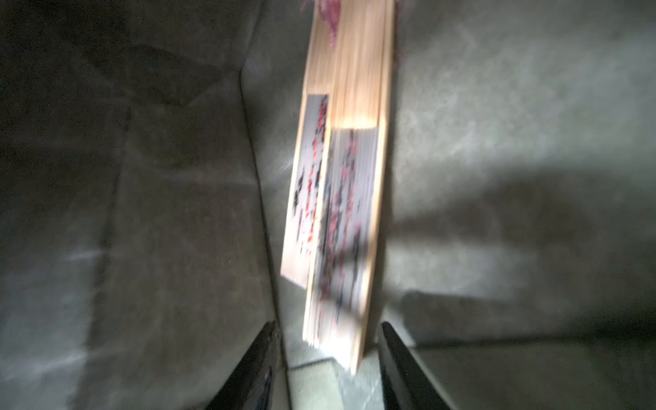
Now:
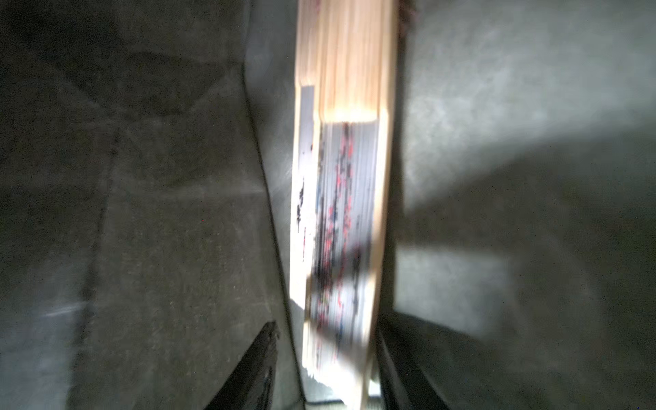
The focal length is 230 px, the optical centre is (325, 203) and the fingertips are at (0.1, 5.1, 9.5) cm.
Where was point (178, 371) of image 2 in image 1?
[181, 325]
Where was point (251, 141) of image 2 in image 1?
[246, 139]
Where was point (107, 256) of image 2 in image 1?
[121, 215]
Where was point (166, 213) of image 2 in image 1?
[168, 190]
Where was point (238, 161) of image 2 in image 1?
[234, 154]
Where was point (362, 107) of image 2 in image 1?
[365, 118]
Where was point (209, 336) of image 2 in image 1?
[208, 300]
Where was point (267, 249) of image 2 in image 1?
[258, 233]
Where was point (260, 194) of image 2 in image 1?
[253, 186]
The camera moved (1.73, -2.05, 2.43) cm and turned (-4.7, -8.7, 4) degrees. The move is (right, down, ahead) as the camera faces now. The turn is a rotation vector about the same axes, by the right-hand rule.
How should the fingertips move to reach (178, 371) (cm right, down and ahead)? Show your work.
Match in image 1: (181, 325)
Lens distortion: small
Without the rotation = (181, 325) rotated by (4.7, 8.7, -4) degrees = (237, 301)
Shift in y = 301 − 371 = -70 px
Pixels from centre = 301 − 203 = 98 px
Depth = (focal length × move down − pixels from centre × move ahead) ÷ shift = (230 × (-2.05) − 98 × 2.43) ÷ (-70) = (-471.5 − 238.14) ÷ (-70) = -709.64 ÷ (-70) = 10.1 cm
Right of the camera ≈ -6.5 cm
Down from the camera ≈ 6.9 cm
From the fingertips = (right, down, depth) − fingertips = (-6.5, 6.9, 10.1) − (0.1, 5.1, 9.5) = (-6.6, 1.8, 0.6) cm
Between the fingers? no
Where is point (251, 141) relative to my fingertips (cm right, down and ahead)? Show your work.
Match in image 1: (246, 139)
Lens distortion: small
Without the rotation = (246, 139) rotated by (4.7, 8.7, -4) degrees = (277, 126)
Shift in x = 277 − 251 = 26 px
Pixels from centre = 277 − 325 = -48 px
Depth = (focal length × move right − pixels from centre × move ahead) ÷ shift = (230 × 1.73 − (-48) × 2.43) ÷ 26 = (397.9 − (-116.64)) ÷ 26 = 514.54 ÷ 26 = 19.8 cm
Right of the camera ≈ -6.3 cm
Down from the camera ≈ -4.9 cm
From the fingertips = (right, down, depth) − fingertips = (-6.3, -4.9, 19.8) − (0.1, 5.1, 9.5) = (-6.4, -10.0, 10.3) cm
Between the fingers? no
